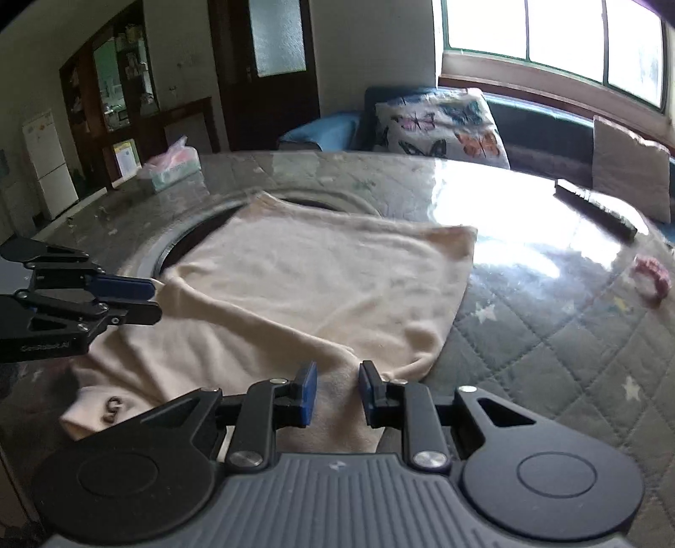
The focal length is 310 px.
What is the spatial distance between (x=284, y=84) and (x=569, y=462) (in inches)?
99.63

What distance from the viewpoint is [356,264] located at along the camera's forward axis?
28.4cm

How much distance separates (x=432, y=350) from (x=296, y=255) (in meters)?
0.168

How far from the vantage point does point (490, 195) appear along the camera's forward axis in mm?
396

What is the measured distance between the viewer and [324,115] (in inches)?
73.39

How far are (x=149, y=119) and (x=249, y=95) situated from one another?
84.5 cm

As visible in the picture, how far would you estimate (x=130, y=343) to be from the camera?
0.664ft

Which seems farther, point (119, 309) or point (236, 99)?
point (236, 99)

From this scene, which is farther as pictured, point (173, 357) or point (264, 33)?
point (264, 33)

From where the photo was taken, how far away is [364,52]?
1.504m

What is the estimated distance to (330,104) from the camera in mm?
1802

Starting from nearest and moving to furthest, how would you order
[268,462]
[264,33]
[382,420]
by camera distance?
[268,462], [382,420], [264,33]

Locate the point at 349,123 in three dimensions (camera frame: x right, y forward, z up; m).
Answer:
(0.056, 1.462, 0.878)

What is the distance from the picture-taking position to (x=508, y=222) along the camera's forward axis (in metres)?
0.336

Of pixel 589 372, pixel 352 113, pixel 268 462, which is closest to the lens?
pixel 268 462

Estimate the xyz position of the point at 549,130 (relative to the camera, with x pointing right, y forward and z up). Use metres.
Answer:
(1.148, 1.252, 0.882)

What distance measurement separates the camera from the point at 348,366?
0.157m

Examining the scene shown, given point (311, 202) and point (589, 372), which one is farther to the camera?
point (311, 202)

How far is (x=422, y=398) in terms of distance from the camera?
0.084 m

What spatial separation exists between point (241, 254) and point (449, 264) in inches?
8.12

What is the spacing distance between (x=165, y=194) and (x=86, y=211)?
25.1cm

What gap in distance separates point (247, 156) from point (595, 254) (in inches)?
26.03

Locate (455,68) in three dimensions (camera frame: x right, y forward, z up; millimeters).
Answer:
(869, 1770, 1662)
